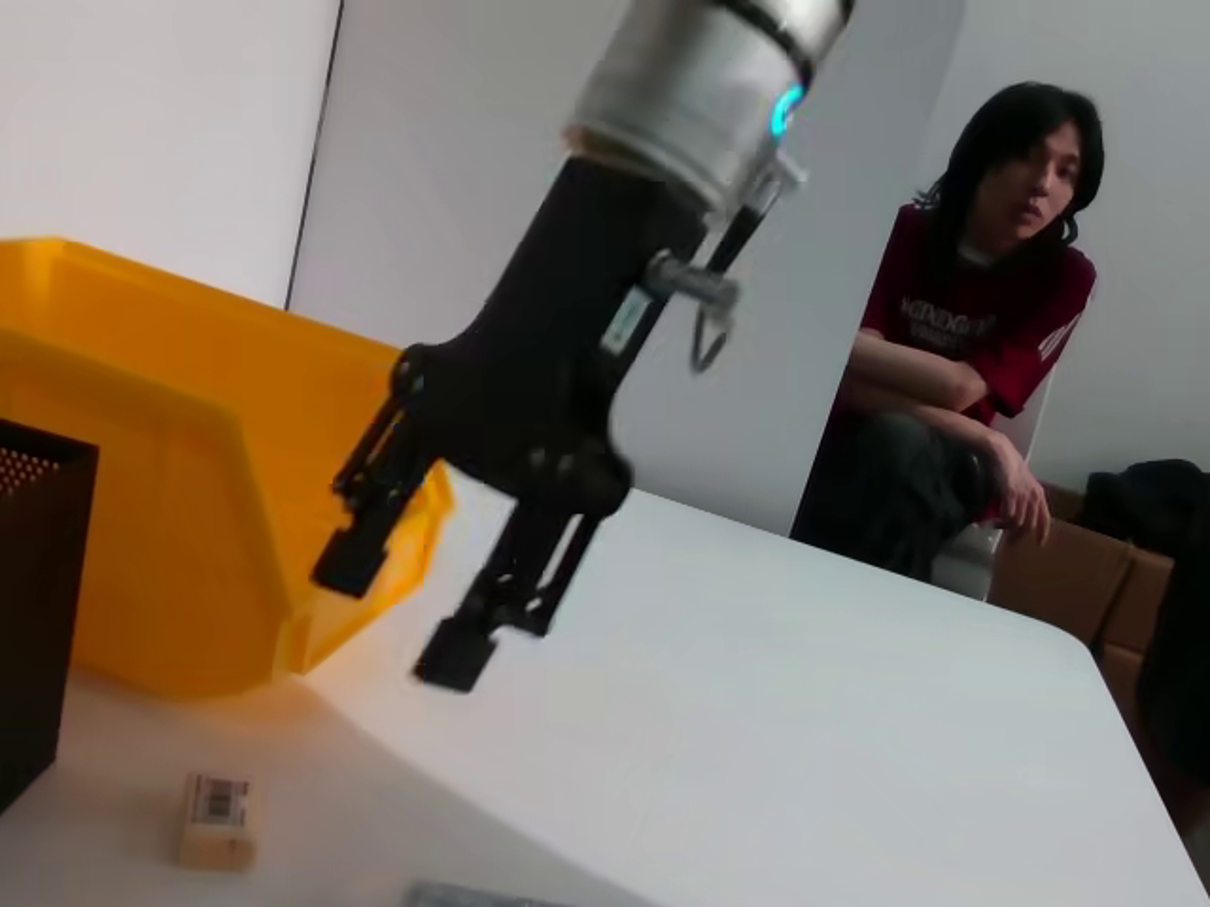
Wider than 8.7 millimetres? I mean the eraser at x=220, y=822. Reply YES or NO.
YES
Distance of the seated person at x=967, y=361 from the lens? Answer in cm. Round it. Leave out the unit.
177
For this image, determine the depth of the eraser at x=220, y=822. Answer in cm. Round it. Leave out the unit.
35
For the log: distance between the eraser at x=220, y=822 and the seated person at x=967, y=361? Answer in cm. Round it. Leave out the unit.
160
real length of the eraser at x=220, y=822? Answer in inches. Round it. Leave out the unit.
1
